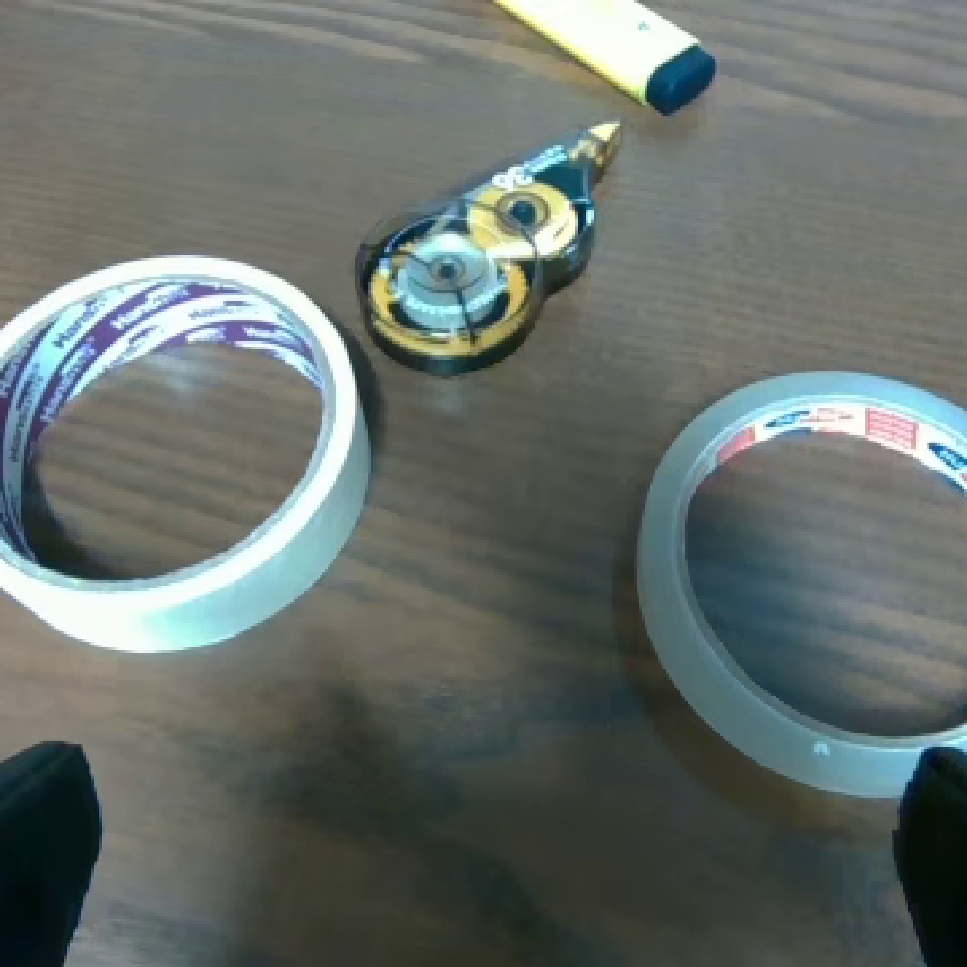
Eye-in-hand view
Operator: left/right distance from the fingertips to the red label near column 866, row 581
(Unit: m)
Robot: right: 0.083 meters
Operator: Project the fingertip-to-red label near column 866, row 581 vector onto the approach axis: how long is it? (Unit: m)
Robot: approximately 0.092 meters
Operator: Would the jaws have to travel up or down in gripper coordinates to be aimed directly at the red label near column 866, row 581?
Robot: down
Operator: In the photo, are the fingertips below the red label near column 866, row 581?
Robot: yes
